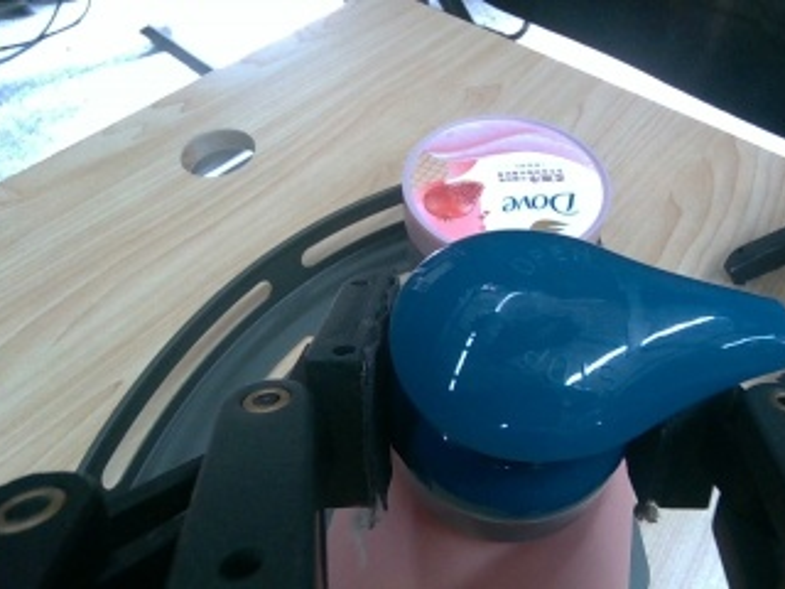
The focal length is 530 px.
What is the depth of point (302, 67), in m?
0.425
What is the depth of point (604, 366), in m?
0.068
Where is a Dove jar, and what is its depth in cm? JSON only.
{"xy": [506, 190], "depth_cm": 24.3}
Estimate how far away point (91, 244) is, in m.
0.315
